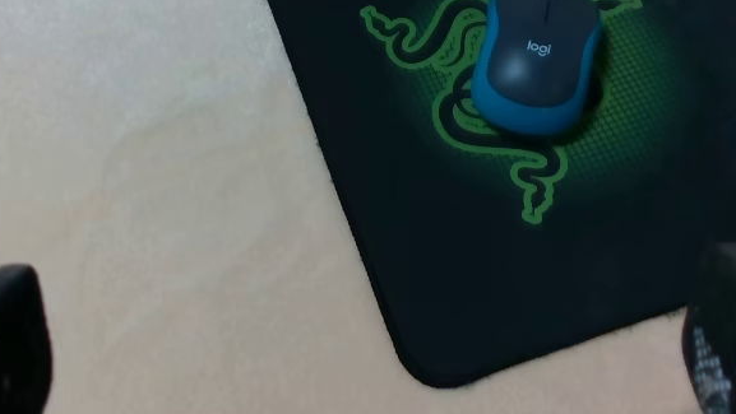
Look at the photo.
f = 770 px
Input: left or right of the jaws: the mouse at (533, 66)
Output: right
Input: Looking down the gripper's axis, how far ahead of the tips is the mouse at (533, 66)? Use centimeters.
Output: 24.6
